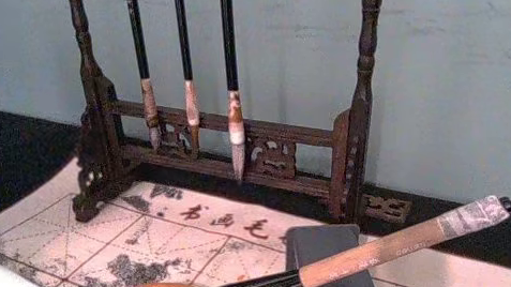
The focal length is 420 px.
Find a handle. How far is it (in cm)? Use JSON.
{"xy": [485, 212], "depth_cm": 21.1}
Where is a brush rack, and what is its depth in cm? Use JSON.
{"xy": [109, 157], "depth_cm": 41.9}
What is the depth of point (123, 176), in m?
0.44
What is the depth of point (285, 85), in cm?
46.0
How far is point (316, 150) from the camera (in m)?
0.49
